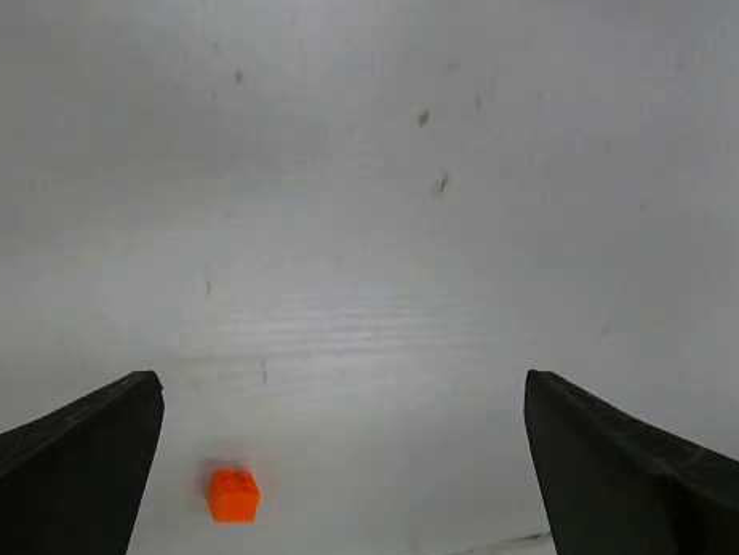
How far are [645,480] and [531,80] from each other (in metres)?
0.20

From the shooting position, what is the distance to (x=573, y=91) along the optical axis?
0.27 meters

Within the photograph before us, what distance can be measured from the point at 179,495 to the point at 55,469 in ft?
0.50

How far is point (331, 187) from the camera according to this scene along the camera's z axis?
23.3cm

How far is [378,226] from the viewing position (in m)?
0.24

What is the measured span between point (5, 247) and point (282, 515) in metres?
0.15

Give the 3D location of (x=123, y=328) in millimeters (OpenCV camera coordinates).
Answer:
(-85, 18, 215)

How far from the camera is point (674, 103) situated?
0.29m

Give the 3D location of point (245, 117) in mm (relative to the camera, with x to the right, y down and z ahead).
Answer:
(-42, -54, 215)

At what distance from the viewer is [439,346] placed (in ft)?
0.89

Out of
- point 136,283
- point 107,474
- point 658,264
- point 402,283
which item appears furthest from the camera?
point 658,264

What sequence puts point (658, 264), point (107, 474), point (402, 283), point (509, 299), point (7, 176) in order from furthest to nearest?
point (658, 264) > point (509, 299) > point (402, 283) > point (7, 176) > point (107, 474)

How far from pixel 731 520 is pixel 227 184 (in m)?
0.19

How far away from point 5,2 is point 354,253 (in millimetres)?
135

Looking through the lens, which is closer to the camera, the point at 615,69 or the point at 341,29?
the point at 341,29

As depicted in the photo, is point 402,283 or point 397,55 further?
point 402,283

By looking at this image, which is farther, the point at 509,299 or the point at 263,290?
the point at 509,299

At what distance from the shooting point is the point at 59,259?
202mm

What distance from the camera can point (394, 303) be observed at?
0.838 ft

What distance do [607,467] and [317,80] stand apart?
16.8cm

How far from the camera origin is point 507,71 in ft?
0.82

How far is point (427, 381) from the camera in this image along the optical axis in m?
0.27

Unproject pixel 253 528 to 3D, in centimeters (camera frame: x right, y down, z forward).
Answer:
(-4.9, 10.5, 25.6)
